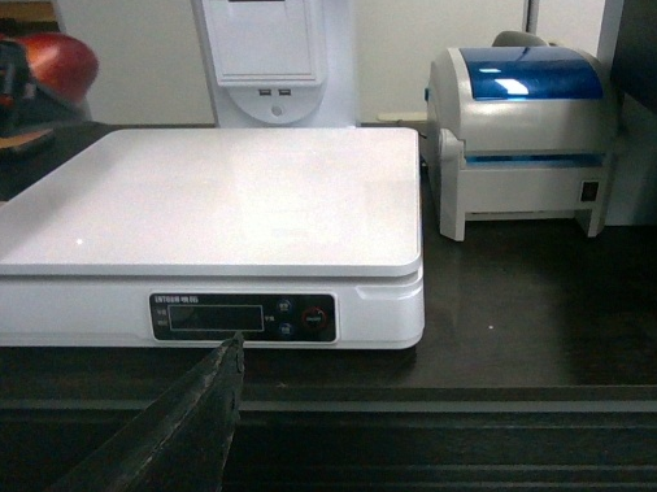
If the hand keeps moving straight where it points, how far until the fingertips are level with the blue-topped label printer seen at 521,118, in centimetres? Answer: 41.3 cm
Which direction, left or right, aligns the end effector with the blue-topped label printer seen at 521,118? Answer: Right
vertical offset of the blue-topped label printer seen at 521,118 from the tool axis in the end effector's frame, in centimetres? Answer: Down: 8.5 cm
